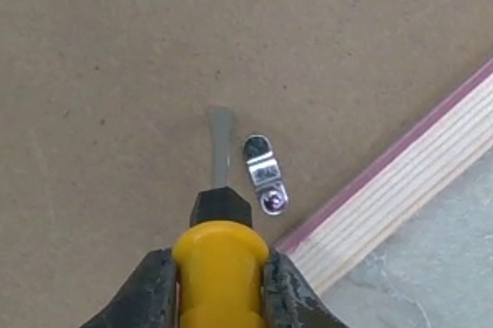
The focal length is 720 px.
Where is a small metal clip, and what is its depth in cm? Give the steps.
Location: (264, 173)
Edge pixels: (252, 135), (278, 213)
Size in the image = √((278 - 252)² + (213 - 135)²) = 82 px
Physical size ≈ 2.3 cm
Depth = focal length × physical size / size in the image = 720 × 2.3 / 82 = 20.2 cm
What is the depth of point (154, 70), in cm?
19.1
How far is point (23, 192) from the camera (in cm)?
19.5
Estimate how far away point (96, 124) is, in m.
0.193
